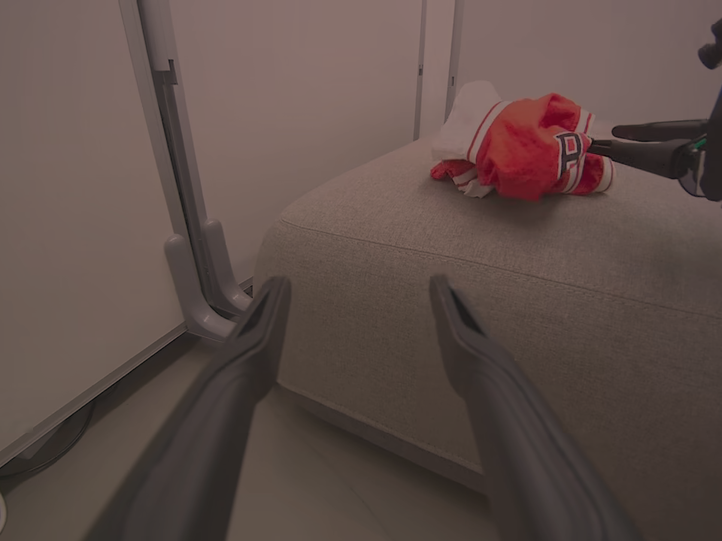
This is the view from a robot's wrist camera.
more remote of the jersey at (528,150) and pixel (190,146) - Pixel (190,146)
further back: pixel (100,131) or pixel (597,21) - Pixel (597,21)
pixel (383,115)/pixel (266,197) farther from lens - Pixel (383,115)
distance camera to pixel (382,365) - 37.7 cm
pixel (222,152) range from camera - 65.8 cm
